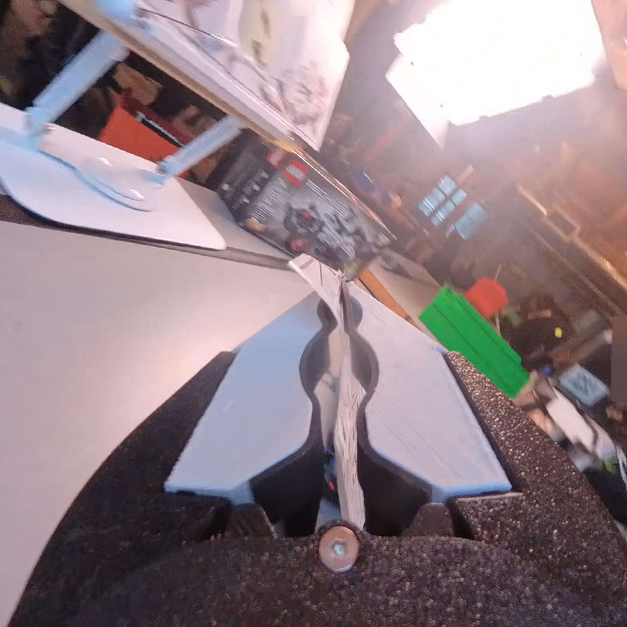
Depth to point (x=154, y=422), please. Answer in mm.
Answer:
79 mm
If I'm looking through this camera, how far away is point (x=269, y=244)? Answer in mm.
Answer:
626 mm
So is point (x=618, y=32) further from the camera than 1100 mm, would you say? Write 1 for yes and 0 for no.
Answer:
1
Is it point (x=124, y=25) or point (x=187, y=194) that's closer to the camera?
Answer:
point (x=124, y=25)
